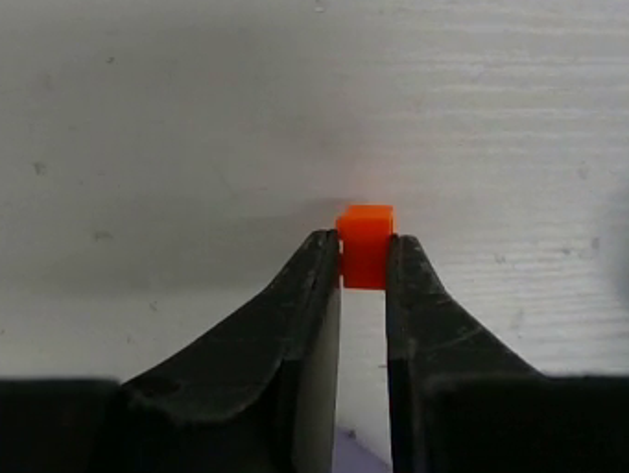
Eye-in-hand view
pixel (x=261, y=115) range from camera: 16.1 centimetres
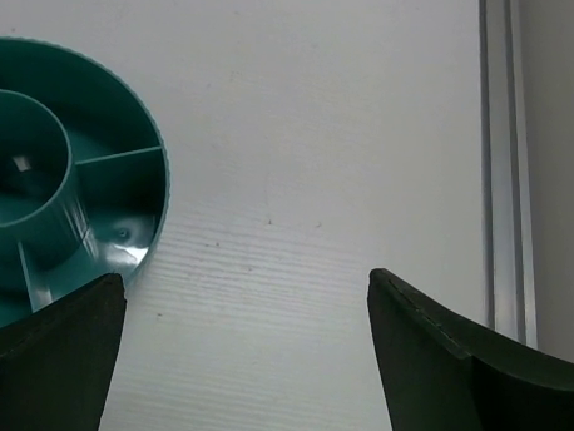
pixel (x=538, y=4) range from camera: 53.1 centimetres
